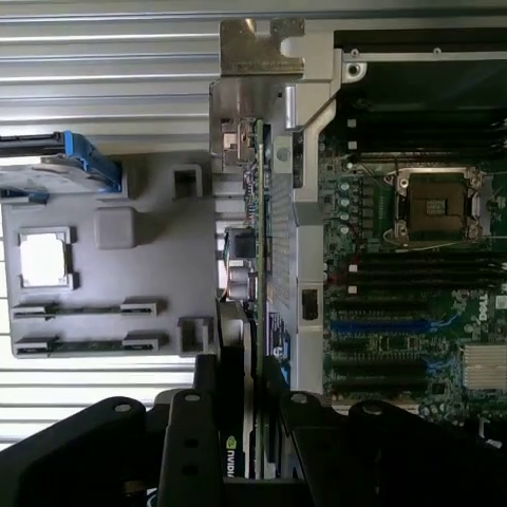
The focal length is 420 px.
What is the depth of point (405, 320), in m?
0.408
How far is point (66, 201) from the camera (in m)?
0.425
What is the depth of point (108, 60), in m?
0.421
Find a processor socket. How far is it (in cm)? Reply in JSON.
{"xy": [440, 201], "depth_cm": 39.9}
